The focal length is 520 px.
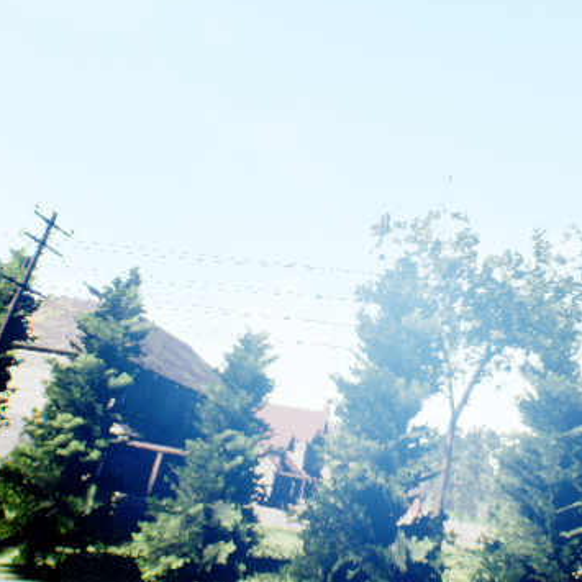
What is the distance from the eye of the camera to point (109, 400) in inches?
828

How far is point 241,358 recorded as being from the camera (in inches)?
740

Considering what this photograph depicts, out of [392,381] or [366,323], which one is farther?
[366,323]

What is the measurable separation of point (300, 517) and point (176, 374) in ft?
61.4

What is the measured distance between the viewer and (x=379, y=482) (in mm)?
15836

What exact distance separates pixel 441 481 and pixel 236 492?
66.9 feet

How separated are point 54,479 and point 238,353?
7401 mm

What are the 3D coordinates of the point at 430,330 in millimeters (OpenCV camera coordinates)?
(4961, 1452, 17890)

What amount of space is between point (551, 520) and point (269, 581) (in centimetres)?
1163

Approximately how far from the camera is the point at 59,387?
2063 centimetres

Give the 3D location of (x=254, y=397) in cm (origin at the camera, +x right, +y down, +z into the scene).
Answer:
(-113, 384, 1914)

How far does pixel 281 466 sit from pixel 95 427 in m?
36.7

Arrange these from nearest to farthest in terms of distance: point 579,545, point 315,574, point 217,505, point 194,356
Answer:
point 579,545 → point 315,574 → point 217,505 → point 194,356

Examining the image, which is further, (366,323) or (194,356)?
(194,356)

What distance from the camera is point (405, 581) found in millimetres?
15106

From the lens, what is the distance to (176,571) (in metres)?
16.4

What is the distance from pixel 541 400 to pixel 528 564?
185 inches

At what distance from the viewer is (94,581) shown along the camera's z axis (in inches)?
752

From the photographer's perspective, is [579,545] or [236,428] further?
[236,428]

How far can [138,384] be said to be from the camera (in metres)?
29.9

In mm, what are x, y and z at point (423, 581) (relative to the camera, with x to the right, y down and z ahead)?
(4010, 8674, 15272)

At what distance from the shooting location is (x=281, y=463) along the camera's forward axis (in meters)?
54.9

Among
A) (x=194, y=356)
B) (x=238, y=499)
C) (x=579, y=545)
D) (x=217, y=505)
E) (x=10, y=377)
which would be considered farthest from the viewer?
(x=194, y=356)
